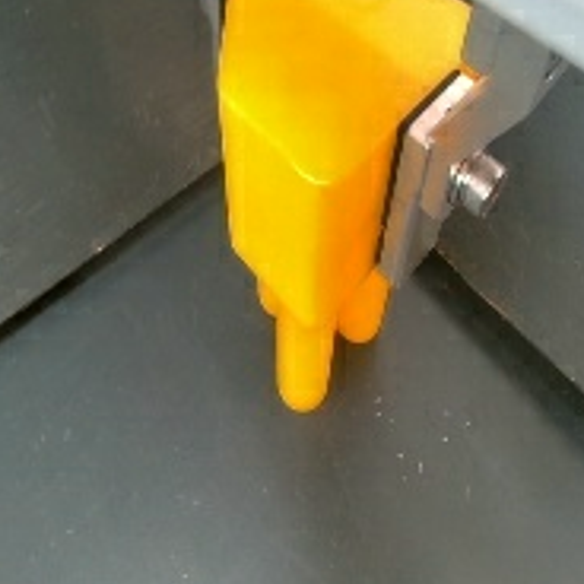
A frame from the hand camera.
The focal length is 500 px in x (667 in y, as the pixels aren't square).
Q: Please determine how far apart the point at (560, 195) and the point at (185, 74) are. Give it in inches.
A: 6.1 inches
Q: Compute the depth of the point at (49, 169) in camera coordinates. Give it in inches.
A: 7.6 inches
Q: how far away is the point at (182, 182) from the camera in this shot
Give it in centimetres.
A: 21.9 centimetres
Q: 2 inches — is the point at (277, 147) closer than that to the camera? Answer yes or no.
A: No
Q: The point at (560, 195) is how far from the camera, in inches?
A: 7.0 inches
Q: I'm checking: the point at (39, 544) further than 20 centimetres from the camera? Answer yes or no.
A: No
